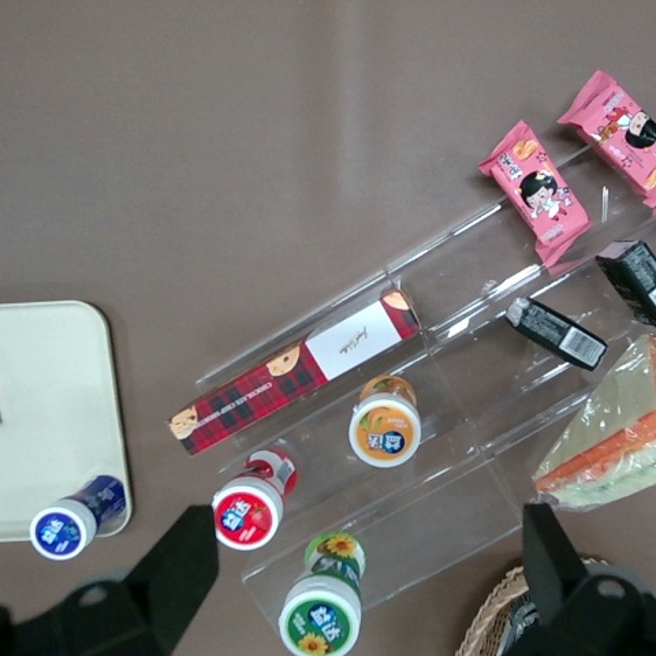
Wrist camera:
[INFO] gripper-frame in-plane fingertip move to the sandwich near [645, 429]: right by 0.16 meters, down by 0.03 meters
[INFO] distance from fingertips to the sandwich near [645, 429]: 0.24 meters
